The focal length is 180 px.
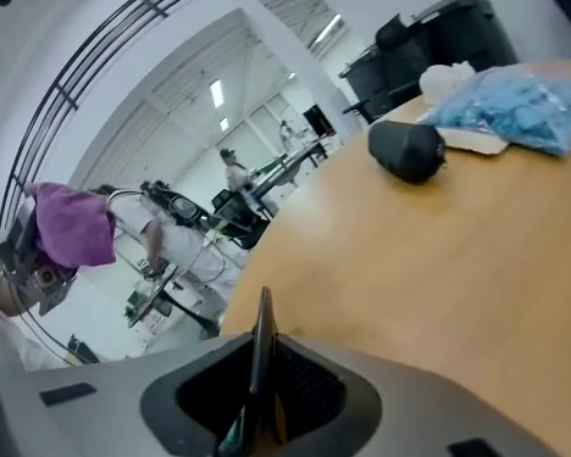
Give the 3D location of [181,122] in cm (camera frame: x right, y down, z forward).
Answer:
(-191.2, -204.5, 291.3)

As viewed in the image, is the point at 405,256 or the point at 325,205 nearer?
the point at 405,256

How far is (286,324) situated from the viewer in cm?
18.0

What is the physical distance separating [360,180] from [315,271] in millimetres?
192

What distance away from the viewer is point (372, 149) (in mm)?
273

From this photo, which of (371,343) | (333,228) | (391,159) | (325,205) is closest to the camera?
(371,343)

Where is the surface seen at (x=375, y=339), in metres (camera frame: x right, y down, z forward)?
(0.068, 0.080, 0.116)

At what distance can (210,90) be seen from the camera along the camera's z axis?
8.706 feet

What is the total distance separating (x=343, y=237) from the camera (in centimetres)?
23.3

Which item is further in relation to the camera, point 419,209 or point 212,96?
point 212,96

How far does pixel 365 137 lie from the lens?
1.584ft

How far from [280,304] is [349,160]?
0.368m

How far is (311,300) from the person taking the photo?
0.186m

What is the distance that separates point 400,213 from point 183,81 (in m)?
3.350

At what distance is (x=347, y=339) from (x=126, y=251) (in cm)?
520.4

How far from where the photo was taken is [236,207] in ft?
8.387

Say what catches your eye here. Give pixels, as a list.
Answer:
- calculator (259, 339)

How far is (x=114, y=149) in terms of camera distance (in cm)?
201.3
